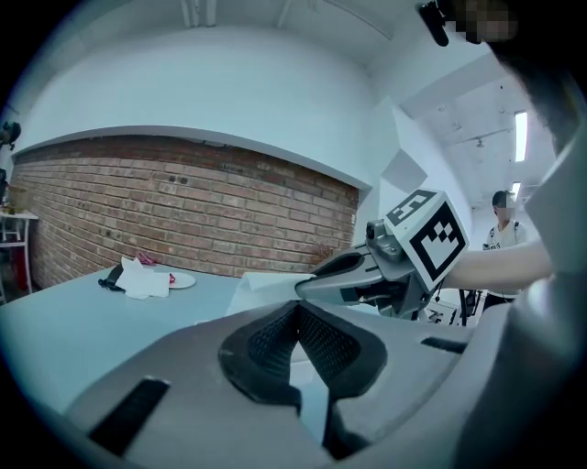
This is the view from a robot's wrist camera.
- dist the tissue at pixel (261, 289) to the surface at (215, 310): 31 cm
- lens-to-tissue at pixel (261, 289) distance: 15 cm
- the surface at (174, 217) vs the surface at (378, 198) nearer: the surface at (174, 217)
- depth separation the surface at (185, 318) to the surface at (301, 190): 52 cm
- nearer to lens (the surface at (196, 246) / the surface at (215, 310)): the surface at (215, 310)
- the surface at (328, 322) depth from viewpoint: 7 cm
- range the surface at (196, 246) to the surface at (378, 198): 106 cm
